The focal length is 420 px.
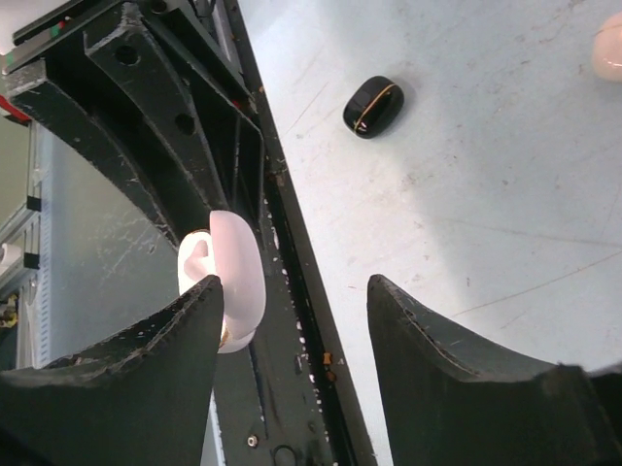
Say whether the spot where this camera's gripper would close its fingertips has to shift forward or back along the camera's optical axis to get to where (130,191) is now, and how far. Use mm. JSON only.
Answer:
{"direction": "forward", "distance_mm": 32}

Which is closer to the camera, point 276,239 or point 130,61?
point 130,61

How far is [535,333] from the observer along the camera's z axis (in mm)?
270

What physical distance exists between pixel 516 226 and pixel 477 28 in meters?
0.17

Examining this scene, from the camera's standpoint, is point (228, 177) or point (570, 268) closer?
point (228, 177)

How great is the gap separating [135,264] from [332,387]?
1.072 feet

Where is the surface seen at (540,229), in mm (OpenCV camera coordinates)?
(152, -2, 282)

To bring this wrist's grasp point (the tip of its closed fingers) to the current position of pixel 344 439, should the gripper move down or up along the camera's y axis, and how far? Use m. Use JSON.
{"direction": "down", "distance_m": 0.147}

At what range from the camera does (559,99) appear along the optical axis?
29.4 centimetres

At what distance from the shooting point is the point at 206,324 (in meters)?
0.12

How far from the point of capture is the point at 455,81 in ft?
1.12

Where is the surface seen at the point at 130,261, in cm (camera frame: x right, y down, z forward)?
(-24.2, 3.9, 55.2)

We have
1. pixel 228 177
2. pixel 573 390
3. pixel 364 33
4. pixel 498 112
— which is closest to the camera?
pixel 573 390

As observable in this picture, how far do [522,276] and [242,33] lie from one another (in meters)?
0.44

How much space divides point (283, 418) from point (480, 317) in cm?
18.6

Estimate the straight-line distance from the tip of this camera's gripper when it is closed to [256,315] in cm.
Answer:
2.1

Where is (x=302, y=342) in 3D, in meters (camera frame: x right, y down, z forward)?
(-0.008, 0.096, 0.367)

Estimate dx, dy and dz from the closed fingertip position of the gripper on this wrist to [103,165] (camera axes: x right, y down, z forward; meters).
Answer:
(-0.082, -0.047, 0.025)

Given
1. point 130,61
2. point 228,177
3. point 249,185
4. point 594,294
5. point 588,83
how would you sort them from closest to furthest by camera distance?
point 130,61, point 228,177, point 249,185, point 594,294, point 588,83

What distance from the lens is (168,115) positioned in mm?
161

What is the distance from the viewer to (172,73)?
15.2 cm

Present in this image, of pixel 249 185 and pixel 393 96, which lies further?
pixel 393 96

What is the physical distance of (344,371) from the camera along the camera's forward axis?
1.155ft

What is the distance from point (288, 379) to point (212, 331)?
260mm

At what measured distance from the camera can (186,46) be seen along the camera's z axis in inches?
7.09

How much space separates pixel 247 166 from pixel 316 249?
6.98 inches

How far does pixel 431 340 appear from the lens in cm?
8.7
